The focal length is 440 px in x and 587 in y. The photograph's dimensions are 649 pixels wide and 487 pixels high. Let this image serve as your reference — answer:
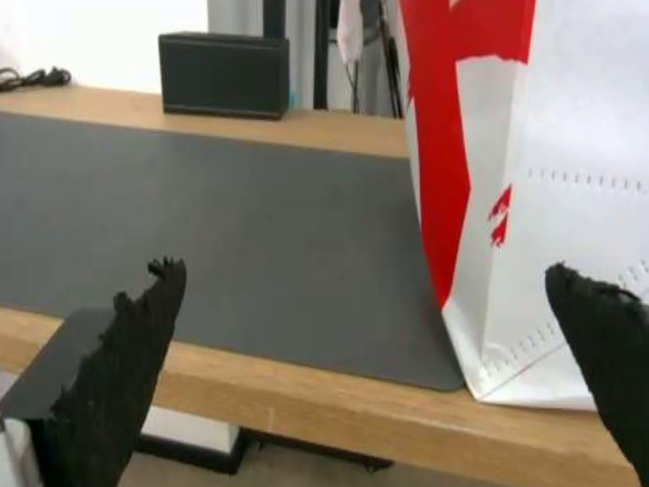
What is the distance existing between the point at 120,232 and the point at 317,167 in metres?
0.252

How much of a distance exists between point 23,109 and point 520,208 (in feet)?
2.773

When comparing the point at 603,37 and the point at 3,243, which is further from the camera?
the point at 3,243

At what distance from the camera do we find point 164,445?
1284 millimetres

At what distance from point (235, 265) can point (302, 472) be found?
1.026 meters

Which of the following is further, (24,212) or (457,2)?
(24,212)

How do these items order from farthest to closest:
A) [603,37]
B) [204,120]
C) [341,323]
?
[204,120] > [341,323] > [603,37]

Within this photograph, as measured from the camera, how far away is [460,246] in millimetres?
232

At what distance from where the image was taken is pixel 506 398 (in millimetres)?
232

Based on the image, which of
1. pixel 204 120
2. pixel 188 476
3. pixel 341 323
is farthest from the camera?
pixel 188 476

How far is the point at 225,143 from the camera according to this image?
2.118 feet

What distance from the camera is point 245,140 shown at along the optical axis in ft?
2.165

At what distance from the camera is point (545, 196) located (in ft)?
0.675

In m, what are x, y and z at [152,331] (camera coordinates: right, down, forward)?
(-0.043, 0.017, 0.111)

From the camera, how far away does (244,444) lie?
1310mm

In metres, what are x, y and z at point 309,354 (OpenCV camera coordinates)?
(-0.009, 0.052, 0.273)

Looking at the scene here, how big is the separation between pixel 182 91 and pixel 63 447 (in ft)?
2.472

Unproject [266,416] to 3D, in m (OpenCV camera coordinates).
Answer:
(-0.033, 0.074, 0.249)

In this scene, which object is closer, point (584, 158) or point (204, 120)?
point (584, 158)

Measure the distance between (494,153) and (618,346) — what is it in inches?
4.84

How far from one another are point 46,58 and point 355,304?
0.971m

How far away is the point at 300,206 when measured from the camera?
0.469 metres

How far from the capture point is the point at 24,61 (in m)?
0.996
